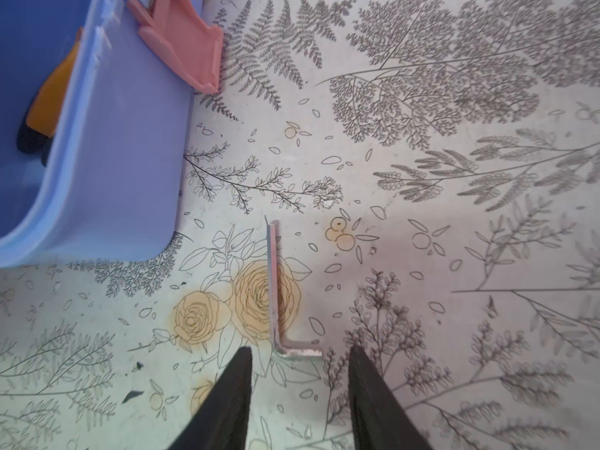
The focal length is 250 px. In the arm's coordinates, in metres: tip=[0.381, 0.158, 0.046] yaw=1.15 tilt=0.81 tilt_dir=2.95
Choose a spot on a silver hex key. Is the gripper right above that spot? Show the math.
Silver hex key: pixel (274, 288)
Where the gripper would land: (311, 349)
Offset right in the image ≈ -0.019 m
Offset up in the image ≈ 0.028 m
Image right, in the arm's axes = (cos(yaw), sin(yaw)) = (cos(1.15), sin(1.15)) = (0.408, 0.913)
Image up, in the arm's axes = (-sin(yaw), cos(yaw)) = (-0.913, 0.408)
Move = offset right × image right + offset up × image up = -0.019 × (0.408, 0.913) + 0.028 × (-0.913, 0.408) = (-0.033, -0.006) m
Goal = tip + move = (0.381, 0.158) + (-0.033, -0.006) = (0.348, 0.152) m
Distance to move = √((-0.033)² + (-0.006)²) = 0.034 m
Lined up (within 0.02 m)? 0.034 ≥ 0.02, so no
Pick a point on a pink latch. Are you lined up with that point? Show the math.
Pink latch: pixel (184, 42)
Where the gripper would land: (311, 349)
Offset right in the image ≈ -0.068 m
Offset up in the image ≈ 0.162 m
Image right, in the arm's axes = (cos(yaw), sin(yaw)) = (cos(1.15), sin(1.15)) = (0.408, 0.913)
Image up, in the arm's axes = (-sin(yaw), cos(yaw)) = (-0.913, 0.408)
Move = offset right × image right + offset up × image up = -0.068 × (0.408, 0.913) + 0.162 × (-0.913, 0.408) = (-0.176, 0.004) m
Goal = tip + move = (0.381, 0.158) + (-0.176, 0.004) = (0.205, 0.162) m
Distance to move = √((-0.176)² + 0.004²) = 0.176 m
Lined up (within 0.02 m)? 0.176 ≥ 0.02, so no
